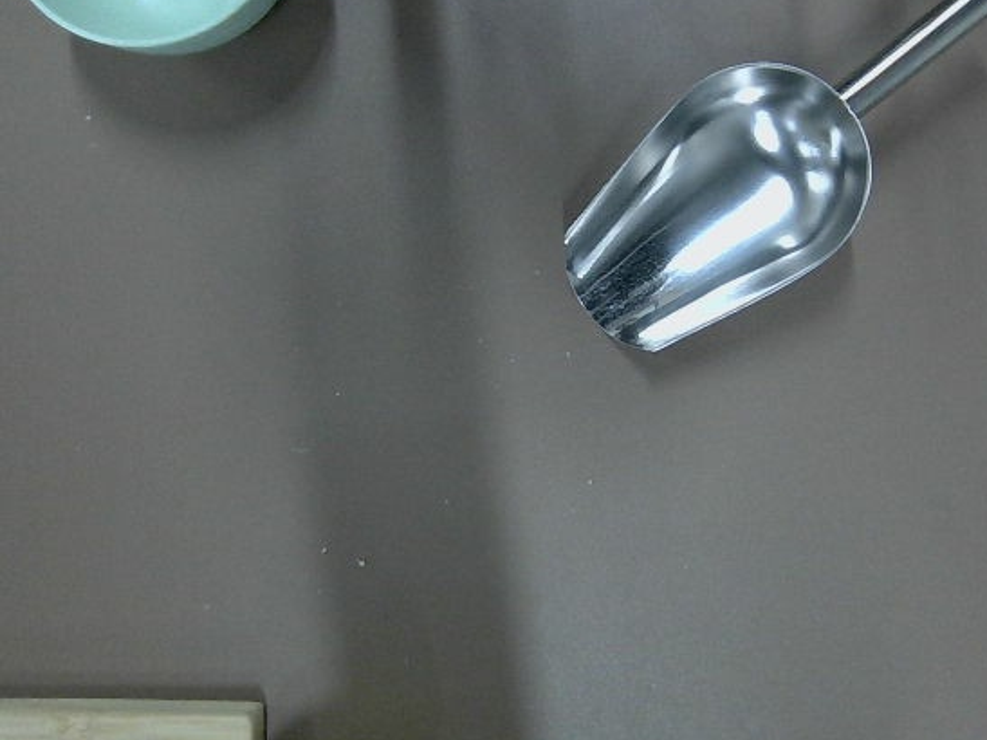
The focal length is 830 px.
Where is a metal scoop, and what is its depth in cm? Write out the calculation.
Pixel: (744, 188)
Opposite edges: (734, 67), (866, 198)
Apparent span = sqrt((866 - 734)^2 + (198 - 67)^2) = 186 px
True span ≈ 8.3 cm
Depth = focal length * true span / apparent span = 830 * 8.3 / 186 = 37.0 cm
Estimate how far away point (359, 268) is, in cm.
41.4
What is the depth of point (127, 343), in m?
0.415
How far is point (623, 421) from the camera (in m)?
0.408
